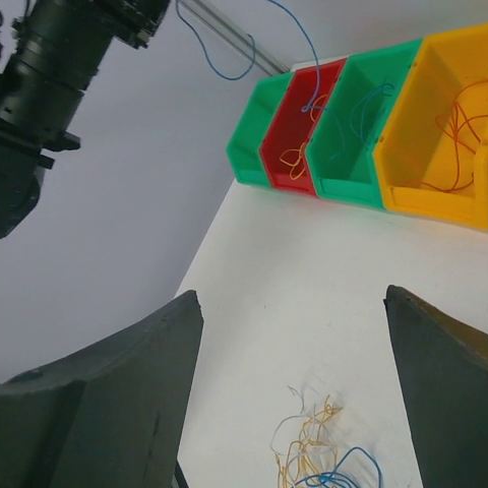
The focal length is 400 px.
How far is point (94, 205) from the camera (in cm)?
73.9
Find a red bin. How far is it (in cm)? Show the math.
Position in the image: (292, 127)
Edges: (284, 189), (311, 67)
Size in the image = √((311 - 284)² + (189 - 67)²) = 125 px
True size ≈ 18.0 cm
Distance from the camera = focal length × true size / size in the image = 400 × 18.0 / 125 = 57.6 cm
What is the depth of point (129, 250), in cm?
80.0
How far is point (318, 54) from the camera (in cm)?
72.2
